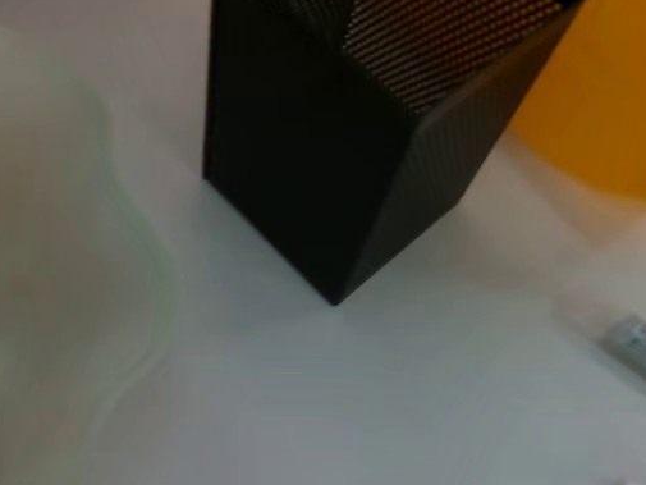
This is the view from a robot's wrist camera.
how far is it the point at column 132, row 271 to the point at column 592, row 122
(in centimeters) 16.9 cm
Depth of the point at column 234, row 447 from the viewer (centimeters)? 24.2 cm
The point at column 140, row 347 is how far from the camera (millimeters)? 209 mm
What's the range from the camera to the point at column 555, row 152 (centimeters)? 30.7 cm
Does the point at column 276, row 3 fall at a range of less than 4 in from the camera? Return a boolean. False
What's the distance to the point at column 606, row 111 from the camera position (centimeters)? 27.2 cm
